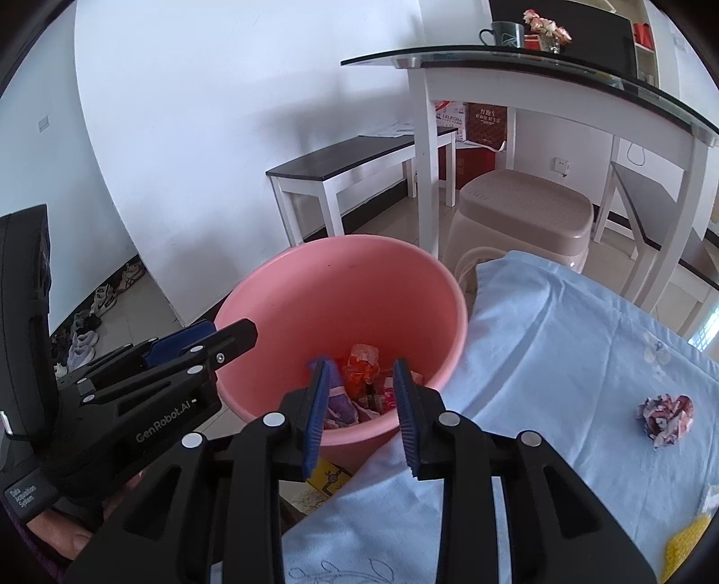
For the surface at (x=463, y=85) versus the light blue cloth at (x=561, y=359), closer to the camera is the light blue cloth at (x=561, y=359).
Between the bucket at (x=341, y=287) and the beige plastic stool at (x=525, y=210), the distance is 36.0 centimeters.
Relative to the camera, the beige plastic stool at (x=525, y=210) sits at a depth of 41.6 centimeters.
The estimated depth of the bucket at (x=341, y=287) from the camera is 33.6 centimeters.
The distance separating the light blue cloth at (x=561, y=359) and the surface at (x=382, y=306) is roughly 21.0 centimeters.
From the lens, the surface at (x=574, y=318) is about 21.4 centimeters away.
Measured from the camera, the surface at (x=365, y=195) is 137.8 centimeters away.
